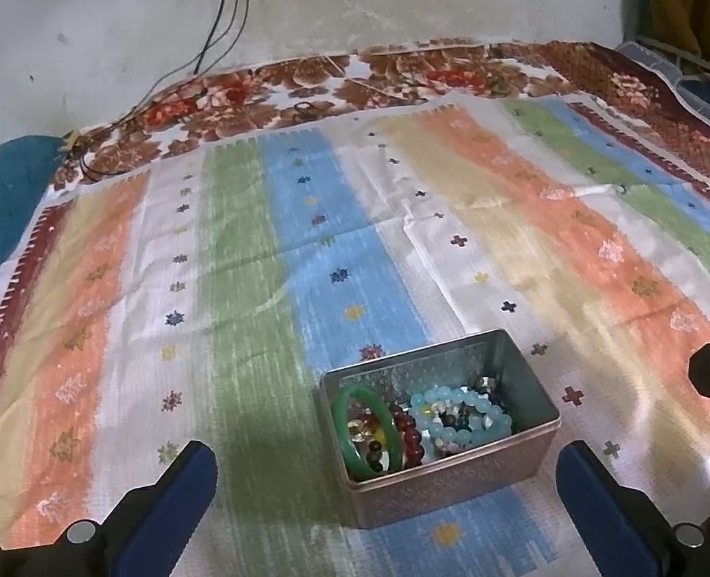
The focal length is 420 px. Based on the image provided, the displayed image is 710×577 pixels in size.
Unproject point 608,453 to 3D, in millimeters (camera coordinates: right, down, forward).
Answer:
(187, 119, 254)

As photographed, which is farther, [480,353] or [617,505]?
[480,353]

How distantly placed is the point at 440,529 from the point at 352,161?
21.45 inches

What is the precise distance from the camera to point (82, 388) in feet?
1.176

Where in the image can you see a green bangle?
[358, 447]

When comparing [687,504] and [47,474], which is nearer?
[687,504]

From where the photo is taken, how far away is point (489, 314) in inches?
15.21

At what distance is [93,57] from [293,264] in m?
0.875

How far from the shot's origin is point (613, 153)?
0.670 meters

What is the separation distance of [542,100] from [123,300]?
0.926 metres

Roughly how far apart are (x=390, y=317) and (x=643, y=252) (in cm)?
34.0

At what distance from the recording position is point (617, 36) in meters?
1.027

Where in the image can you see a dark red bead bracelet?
[410,437]

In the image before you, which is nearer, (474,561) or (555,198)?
(474,561)

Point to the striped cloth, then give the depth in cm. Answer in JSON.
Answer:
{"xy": [269, 262], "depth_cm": 48.4}

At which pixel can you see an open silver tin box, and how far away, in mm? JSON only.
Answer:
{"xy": [451, 485], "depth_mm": 235}

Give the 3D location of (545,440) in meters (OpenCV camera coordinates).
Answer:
(0.120, 0.094, 0.234)

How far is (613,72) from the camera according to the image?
0.922 metres

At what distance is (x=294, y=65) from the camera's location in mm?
938

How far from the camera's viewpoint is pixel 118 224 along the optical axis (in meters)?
0.592

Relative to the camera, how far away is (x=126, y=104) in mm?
897
